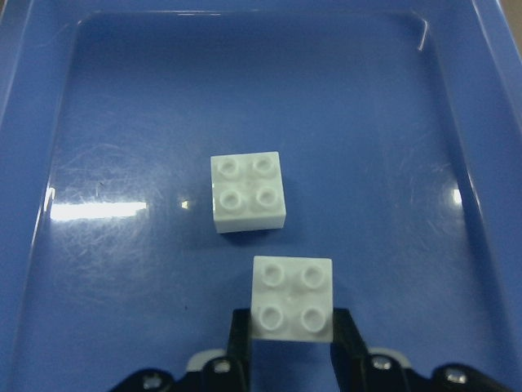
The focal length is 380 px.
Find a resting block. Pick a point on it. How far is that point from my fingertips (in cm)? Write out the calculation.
Where the fingertips would meet: at (290, 332), depth ≈ 16.0 cm
Resting block: at (249, 192), depth ≈ 16.8 cm
Forward = object depth − fingertip depth = 16.8 − 16.0 = 0.8 cm
Right of the fingertips ≈ -1.8 cm
Down from the fingertips ≈ -5.9 cm
Distance = √(forward² + right² + down²) = √(0.8² + (-1.8)² + (-5.9)²) = 6.2 cm
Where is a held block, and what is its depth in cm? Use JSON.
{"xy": [293, 298], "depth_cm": 14.6}
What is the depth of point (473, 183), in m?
0.195
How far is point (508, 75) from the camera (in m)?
0.184
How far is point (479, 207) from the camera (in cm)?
19.0
